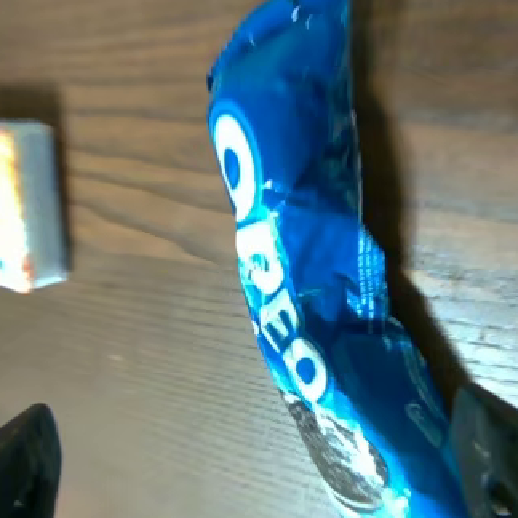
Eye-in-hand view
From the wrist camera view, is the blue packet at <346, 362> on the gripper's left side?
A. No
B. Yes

A. No

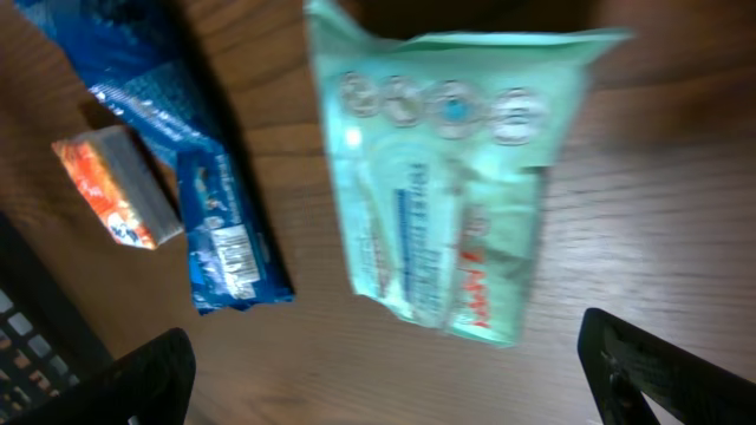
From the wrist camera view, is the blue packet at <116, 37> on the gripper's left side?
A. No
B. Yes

B. Yes

